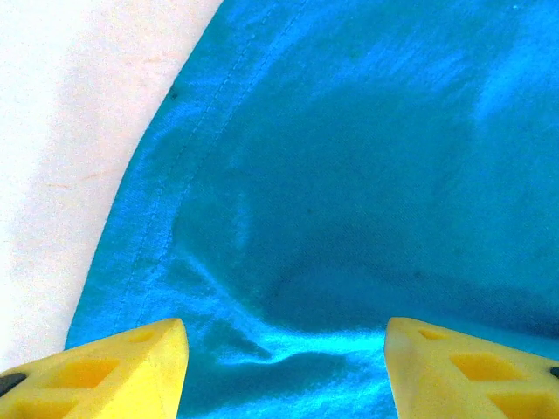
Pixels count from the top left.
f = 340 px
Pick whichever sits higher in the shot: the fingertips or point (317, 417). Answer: The fingertips
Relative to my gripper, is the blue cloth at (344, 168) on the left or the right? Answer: Right
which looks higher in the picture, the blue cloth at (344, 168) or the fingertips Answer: The blue cloth at (344, 168)
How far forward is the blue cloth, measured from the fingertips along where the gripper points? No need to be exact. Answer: Approximately 33 mm
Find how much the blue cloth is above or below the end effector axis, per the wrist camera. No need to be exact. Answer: Up by 37 mm
